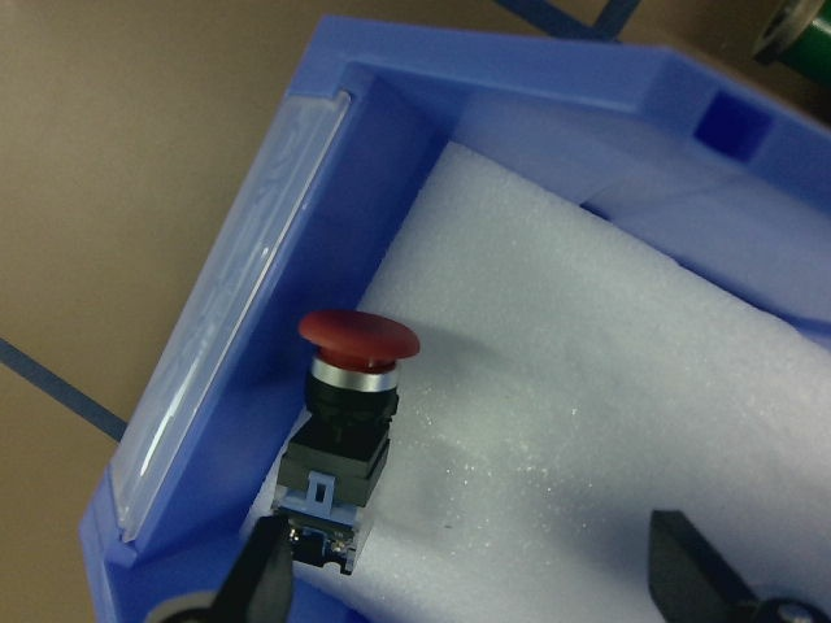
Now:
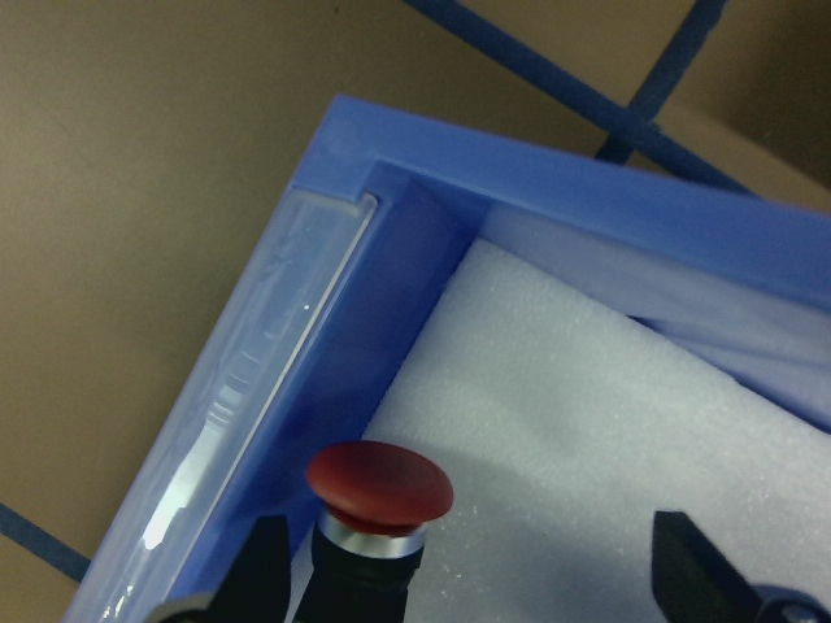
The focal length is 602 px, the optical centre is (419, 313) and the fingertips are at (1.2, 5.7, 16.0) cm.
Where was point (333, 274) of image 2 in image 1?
[315, 161]
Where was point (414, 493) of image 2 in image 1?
[387, 339]
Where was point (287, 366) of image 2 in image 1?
[281, 237]
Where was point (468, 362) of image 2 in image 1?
[441, 249]
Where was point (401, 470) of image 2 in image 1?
[378, 325]
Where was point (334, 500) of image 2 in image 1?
[320, 342]
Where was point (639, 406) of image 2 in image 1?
[590, 285]
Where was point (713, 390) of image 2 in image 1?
[656, 271]
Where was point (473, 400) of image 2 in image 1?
[445, 281]
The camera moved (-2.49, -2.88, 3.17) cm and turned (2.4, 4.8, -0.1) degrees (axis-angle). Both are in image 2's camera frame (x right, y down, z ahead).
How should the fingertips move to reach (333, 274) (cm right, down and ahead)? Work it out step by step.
Same point in image 1: (315, 161)
Lens distortion: small
Without the rotation = (315, 161) rotated by (-2.4, -4.8, 0.1) degrees = (264, 185)
Parallax in y = 185 - 274 = -89 px
Pixels from centre = 185 - 313 = -128 px
Depth = (focal length * move down - pixels from centre * move ahead) / parallax = (602 * (-2.88) - (-128) * 3.17) / (-89) = (-1733.76 - (-405.76)) / (-89) = -1328 / (-89) = 14.9 cm
Right of the camera = (x - centre x) * depth / focal length = (333 - 419) * 14.9 / 602 = -2.1 cm
Down from the camera = (y - centre y) * depth / focal length = (274 - 313) * 14.9 / 602 = -1.0 cm
Offset = (right, down, depth) - fingertips = (-2.1, -1.0, 14.9) - (1.2, 5.7, 16.0) = (-3.3, -6.7, -1.1) cm
Between the fingers? no
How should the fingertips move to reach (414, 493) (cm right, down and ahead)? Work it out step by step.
Same point in image 1: (387, 339)
Lens distortion: small
Without the rotation = (387, 339) rotated by (-2.4, -4.8, 0.1) degrees = (336, 365)
Parallax in y = 365 - 493 = -128 px
Pixels from centre = 365 - 313 = 52 px
Depth = (focal length * move down - pixels from centre * move ahead) / parallax = (602 * (-2.88) - 52 * 3.17) / (-128) = (-1733.76 - 164.84) / (-128) = -1898.6 / (-128) = 14.8 cm
Right of the camera = (x - centre x) * depth / focal length = (414 - 419) * 14.8 / 602 = -0.1 cm
Down from the camera = (y - centre y) * depth / focal length = (493 - 313) * 14.8 / 602 = 4.4 cm
Offset = (right, down, depth) - fingertips = (-0.1, 4.4, 14.8) - (1.2, 5.7, 16.0) = (-1.3, -1.3, -1.2) cm
Between the fingers? maybe
